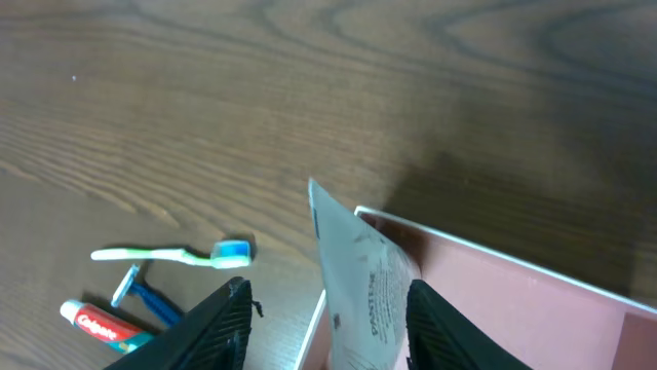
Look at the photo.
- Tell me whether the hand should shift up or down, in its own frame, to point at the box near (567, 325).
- down
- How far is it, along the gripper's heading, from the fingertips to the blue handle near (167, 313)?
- 165 millimeters
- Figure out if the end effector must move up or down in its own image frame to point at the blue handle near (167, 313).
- down
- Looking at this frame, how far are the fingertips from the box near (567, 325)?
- 236 millimeters
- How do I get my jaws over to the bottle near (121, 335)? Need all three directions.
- 197 millimeters left, 193 millimeters down, 154 millimeters forward
